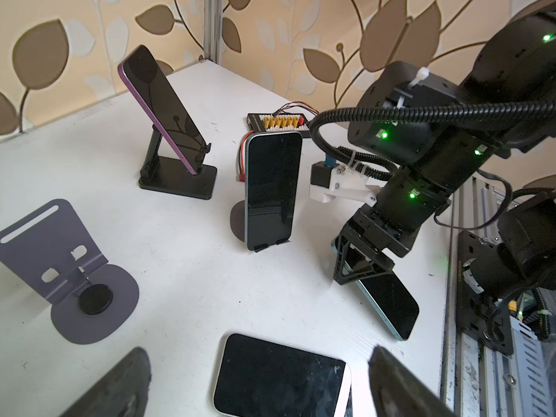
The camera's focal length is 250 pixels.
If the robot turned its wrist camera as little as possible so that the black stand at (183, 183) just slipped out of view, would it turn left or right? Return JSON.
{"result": "right"}
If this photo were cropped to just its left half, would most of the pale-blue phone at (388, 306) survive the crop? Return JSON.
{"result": "no"}
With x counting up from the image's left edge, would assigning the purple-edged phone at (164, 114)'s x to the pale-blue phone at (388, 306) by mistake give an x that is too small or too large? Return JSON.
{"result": "too small"}
